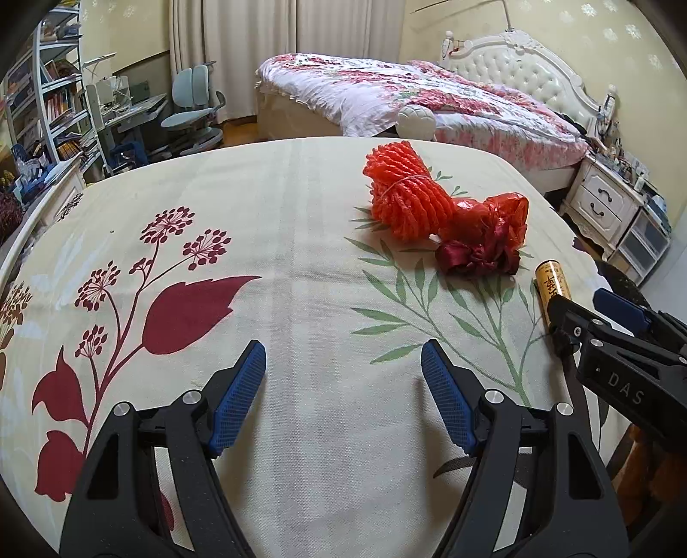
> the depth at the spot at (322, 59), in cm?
Approximately 145.0cm.
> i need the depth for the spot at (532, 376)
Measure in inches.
Roughly 4.7in from the viewpoint.
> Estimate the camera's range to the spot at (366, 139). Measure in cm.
Maybe 32.7cm.
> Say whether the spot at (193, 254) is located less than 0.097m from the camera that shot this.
no
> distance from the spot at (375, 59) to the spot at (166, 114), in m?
Looks like 2.320m.
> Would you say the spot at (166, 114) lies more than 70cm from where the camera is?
yes
